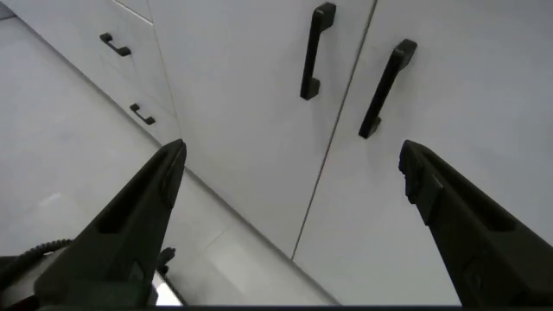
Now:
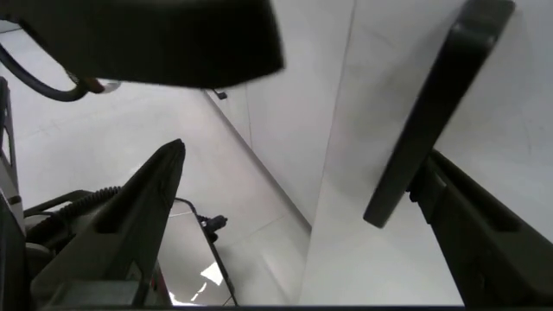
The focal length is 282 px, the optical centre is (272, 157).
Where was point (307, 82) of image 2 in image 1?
[241, 117]
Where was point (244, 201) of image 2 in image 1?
[190, 220]
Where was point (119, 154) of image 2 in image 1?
[38, 195]
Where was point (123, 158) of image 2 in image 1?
[43, 199]
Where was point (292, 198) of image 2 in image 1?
[237, 210]
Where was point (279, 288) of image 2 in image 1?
[239, 294]
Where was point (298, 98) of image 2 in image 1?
[234, 128]
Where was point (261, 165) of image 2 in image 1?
[200, 181]
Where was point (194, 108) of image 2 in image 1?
[118, 132]
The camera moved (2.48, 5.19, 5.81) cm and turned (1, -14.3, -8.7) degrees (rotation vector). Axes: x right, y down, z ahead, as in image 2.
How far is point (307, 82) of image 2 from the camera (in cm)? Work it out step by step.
In image 1: (241, 117)
Lens distortion: small
Corrected for the turn = (241, 117) rotated by (-1, 14.3, 8.7) degrees = (318, 123)
Disparity in y = 123 - 82 = 41 px
Pixels from centre = 123 - 157 = -34 px
Depth = (focal length * move down - pixels from centre * move ahead) / disparity = (282 * 5.19 - (-34) * 5.81) / 41 = (1463.58 - (-197.54)) / 41 = 1661.12 / 41 = 40.5 cm
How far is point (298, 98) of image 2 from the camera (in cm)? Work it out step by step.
In image 1: (234, 128)
Lens distortion: small
Corrected for the turn = (234, 128) rotated by (-1, 14.3, 8.7) degrees = (309, 133)
Disparity in y = 133 - 98 = 35 px
Pixels from centre = 133 - 157 = -24 px
Depth = (focal length * move down - pixels from centre * move ahead) / disparity = (282 * 5.19 - (-24) * 5.81) / 35 = (1463.58 - (-139.44)) / 35 = 1603.02 / 35 = 45.8 cm
